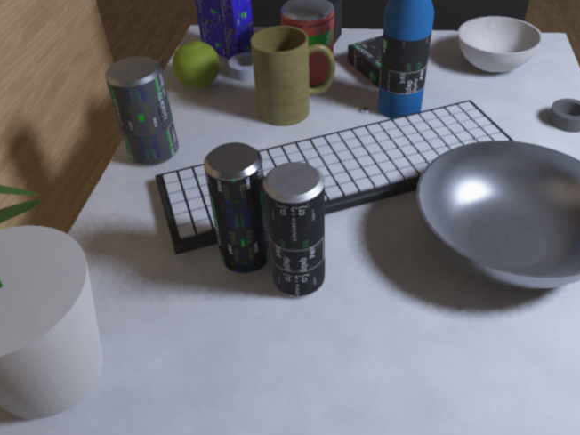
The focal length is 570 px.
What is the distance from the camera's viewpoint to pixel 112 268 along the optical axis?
0.61 metres

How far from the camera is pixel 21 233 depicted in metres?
0.48

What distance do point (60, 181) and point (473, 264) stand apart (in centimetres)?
70.0

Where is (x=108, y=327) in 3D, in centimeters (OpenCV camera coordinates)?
(-17.5, 10.6, 55.1)

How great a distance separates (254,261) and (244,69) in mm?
385

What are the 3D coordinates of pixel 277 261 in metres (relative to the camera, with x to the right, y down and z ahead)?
(-0.011, 0.041, 0.538)

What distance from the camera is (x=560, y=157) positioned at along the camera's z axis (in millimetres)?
620

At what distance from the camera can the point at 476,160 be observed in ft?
2.12

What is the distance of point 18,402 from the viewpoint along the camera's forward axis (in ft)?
1.49

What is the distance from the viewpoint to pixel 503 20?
2.887 feet

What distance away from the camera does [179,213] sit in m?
0.64

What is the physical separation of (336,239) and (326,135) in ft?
0.56

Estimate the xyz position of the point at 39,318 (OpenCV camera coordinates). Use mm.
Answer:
(-181, 73, 414)

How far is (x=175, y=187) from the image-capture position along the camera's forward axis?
0.67 meters

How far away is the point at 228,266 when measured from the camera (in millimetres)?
590

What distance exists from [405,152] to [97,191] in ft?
1.24
